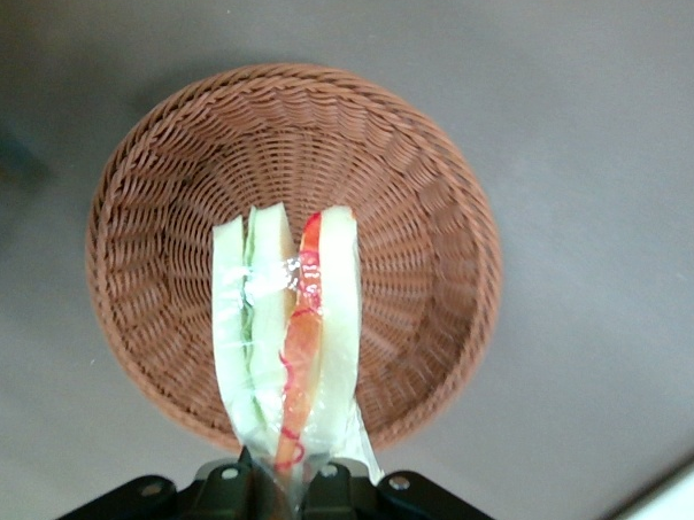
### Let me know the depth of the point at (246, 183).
about 33.3 centimetres

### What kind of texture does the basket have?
The basket has a woven, wicker-like texture.

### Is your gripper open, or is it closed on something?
Closed on the wrapped sandwich.

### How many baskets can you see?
There is one basket in view.

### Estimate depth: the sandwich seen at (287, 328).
about 12.3 centimetres

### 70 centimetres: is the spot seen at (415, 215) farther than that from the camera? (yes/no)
no

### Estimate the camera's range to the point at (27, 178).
about 36.1 centimetres

